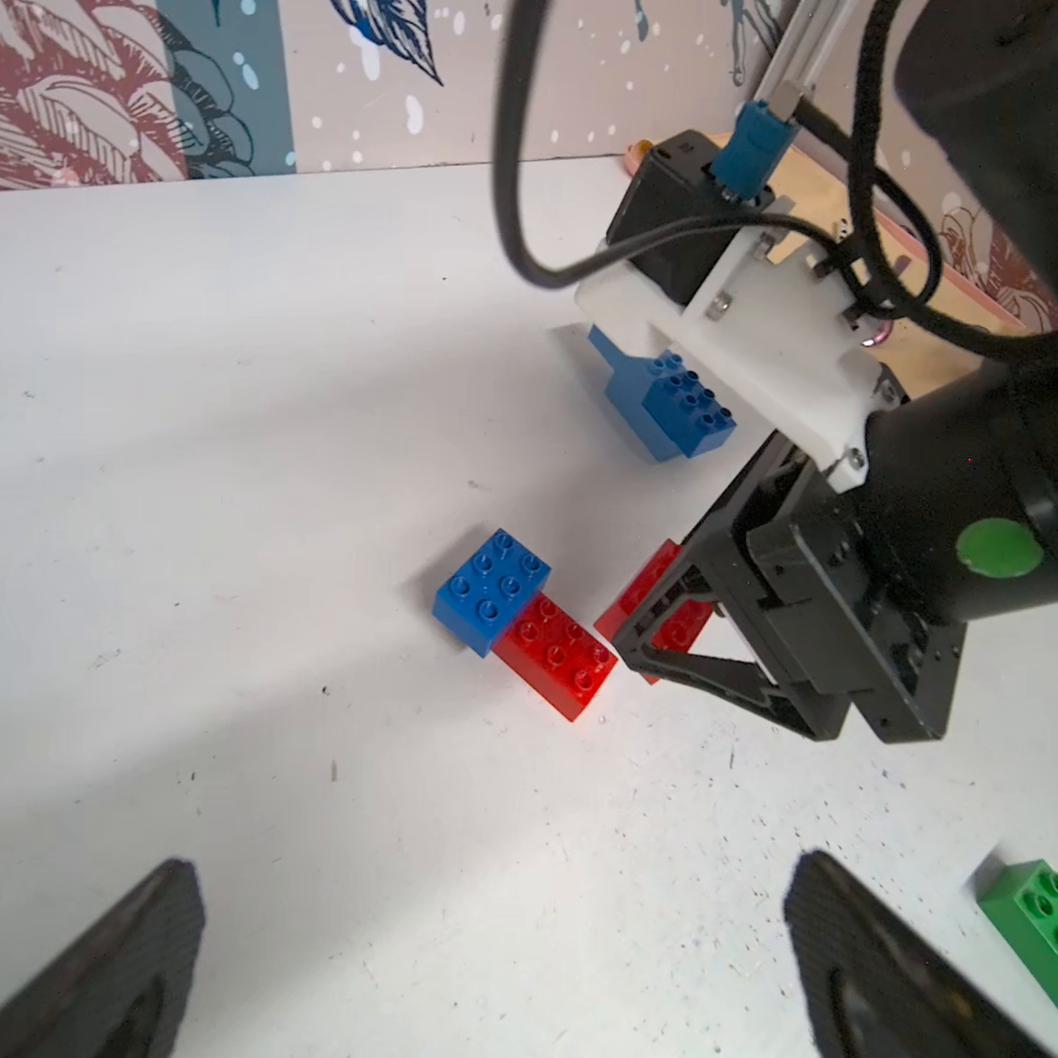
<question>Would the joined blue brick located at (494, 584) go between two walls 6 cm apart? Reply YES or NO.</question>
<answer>YES</answer>
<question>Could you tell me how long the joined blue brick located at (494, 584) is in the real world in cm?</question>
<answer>5.0</answer>
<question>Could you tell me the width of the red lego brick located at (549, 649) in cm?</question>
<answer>4.7</answer>
